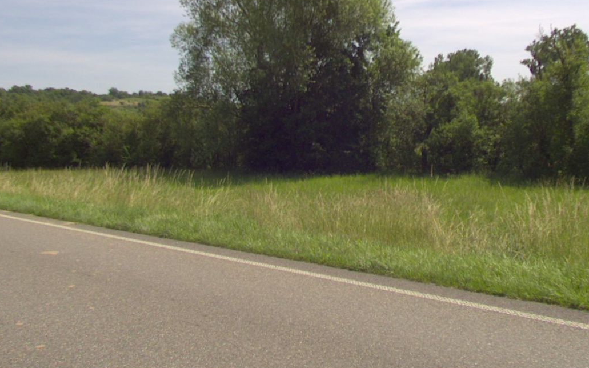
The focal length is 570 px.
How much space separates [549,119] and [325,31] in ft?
44.4

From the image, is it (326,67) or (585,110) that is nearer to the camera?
(585,110)

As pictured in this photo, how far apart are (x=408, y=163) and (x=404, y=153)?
0.70 m

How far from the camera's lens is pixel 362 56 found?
31909mm

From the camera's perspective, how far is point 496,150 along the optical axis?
30843 millimetres

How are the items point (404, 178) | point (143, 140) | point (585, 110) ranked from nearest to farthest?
point (585, 110) < point (404, 178) < point (143, 140)

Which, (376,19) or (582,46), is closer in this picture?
(582,46)

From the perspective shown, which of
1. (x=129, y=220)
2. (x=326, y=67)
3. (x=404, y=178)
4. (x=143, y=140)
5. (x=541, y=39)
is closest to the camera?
(x=129, y=220)

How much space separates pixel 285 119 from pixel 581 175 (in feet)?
53.1

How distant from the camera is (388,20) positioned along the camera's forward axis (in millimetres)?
33994

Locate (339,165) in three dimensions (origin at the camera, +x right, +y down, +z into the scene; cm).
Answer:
(270, -106, 3359)

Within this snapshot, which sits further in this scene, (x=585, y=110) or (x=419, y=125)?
(x=419, y=125)

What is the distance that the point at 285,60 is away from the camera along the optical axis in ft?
99.4

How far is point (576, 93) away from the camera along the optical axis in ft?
80.6

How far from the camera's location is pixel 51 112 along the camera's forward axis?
162 feet

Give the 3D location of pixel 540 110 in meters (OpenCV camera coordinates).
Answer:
(11.29, -3.28, 25.56)

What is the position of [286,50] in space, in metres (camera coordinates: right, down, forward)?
(-0.38, -6.57, 28.46)

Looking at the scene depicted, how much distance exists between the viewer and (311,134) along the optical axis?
1237 inches

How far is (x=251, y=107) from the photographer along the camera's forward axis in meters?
33.5

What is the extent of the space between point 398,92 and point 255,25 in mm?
8981

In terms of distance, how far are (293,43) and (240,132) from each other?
9340 millimetres

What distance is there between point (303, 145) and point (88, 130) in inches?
938

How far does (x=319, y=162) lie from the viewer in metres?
33.6
